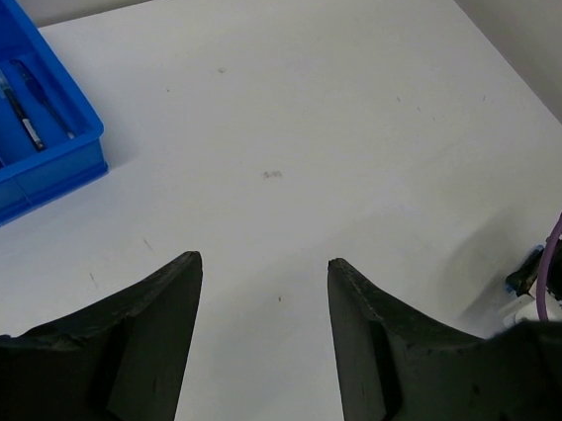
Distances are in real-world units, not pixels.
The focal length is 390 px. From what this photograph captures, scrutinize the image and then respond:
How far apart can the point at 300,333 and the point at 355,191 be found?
0.205 meters

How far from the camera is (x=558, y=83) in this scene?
29.00 inches

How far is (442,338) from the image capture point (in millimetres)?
70

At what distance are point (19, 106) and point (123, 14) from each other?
0.644 feet

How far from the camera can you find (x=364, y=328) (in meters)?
0.082

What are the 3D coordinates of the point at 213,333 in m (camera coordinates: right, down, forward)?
(-0.071, 0.130, 0.405)

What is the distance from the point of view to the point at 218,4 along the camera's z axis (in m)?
0.586

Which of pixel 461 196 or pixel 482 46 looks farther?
pixel 482 46

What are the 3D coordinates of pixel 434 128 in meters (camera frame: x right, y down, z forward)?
(0.242, -0.128, 0.615)

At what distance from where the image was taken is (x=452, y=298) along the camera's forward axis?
505mm

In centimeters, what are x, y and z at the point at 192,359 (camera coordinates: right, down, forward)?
(-9.0, 15.1, 38.9)

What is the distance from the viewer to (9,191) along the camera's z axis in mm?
355

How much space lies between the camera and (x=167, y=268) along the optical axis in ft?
0.407

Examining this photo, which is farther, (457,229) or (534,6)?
(534,6)

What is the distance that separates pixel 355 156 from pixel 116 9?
384 mm

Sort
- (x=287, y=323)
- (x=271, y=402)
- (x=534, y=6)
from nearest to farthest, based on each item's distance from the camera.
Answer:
(x=271, y=402), (x=287, y=323), (x=534, y=6)

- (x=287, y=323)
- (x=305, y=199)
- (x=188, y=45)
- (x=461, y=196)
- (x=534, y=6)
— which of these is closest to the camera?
(x=287, y=323)

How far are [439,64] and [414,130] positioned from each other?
0.553ft

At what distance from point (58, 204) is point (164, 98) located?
185 millimetres

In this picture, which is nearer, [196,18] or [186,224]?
[186,224]

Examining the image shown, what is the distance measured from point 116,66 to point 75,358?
0.515 m

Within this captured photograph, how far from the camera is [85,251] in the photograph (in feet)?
1.313

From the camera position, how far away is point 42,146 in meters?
0.422
